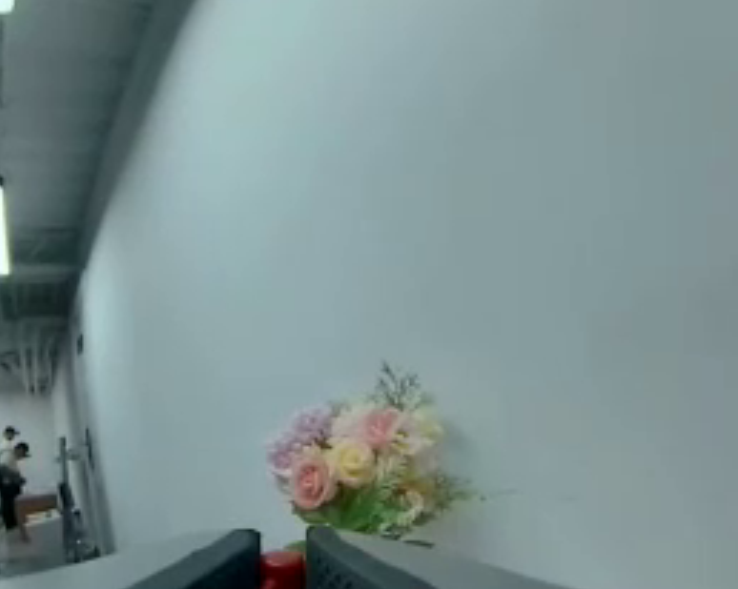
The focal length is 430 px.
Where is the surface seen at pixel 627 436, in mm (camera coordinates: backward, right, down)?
(-338, 219, 113)

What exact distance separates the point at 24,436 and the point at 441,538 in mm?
4346

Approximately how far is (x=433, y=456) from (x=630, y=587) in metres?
0.218

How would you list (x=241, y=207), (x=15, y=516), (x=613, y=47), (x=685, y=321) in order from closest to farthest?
(x=685, y=321) → (x=613, y=47) → (x=241, y=207) → (x=15, y=516)

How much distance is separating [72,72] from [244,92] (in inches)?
55.46

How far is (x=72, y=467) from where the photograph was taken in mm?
3073

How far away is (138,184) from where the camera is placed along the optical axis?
1444mm

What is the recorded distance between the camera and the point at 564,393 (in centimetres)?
38.1

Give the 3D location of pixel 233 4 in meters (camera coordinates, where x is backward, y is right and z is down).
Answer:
(-0.862, -0.284, -0.673)

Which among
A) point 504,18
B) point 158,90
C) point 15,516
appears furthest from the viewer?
point 15,516

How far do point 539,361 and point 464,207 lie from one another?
0.568 feet

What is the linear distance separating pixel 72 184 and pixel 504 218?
8.942 ft

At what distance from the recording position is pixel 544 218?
0.397m

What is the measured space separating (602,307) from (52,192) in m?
2.934

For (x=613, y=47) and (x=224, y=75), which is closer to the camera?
(x=613, y=47)

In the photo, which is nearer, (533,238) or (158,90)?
(533,238)

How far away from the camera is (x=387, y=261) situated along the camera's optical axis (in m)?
0.540

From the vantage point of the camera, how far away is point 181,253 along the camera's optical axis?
3.547ft

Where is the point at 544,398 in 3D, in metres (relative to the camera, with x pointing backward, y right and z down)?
(-0.393, 0.164, 0.094)

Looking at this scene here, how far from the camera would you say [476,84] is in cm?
44.3

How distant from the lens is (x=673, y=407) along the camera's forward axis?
1.028ft

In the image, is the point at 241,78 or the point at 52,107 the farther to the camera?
the point at 52,107

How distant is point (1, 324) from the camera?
118.43 inches
